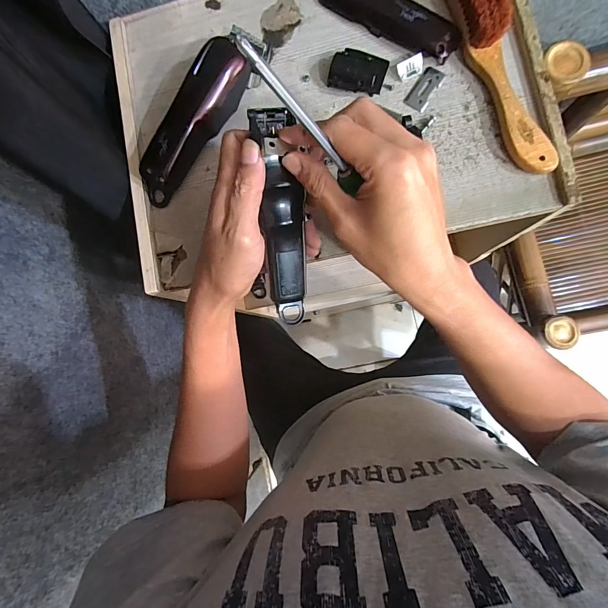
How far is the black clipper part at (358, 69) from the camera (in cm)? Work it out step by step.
Opposite edges: (330, 65), (384, 78)
Physical size ≈ 5.3 cm
Size in pixels = √((384 - 330)² + (78 - 65)²) = 56 px
Focal length ≈ 340 px
Depth = focal length × physical size / size in pixels = 340 × 5.3 / 56 = 32.2 cm
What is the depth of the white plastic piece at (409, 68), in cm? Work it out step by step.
Opposite edges: (397, 74), (423, 61)
Physical size ≈ 2.7 cm
Size in pixels = √((423 - 397)² + (74 - 61)²) = 29 px
Depth = focal length × physical size / size in pixels = 340 × 2.7 / 29 = 31.7 cm
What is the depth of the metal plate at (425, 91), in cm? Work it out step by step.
Opposite edges: (436, 69), (412, 108)
Physical size ≈ 4.3 cm
Size in pixels = √((436 - 412)² + (108 - 69)²) = 46 px
Depth = focal length × physical size / size in pixels = 340 × 4.3 / 46 = 31.8 cm
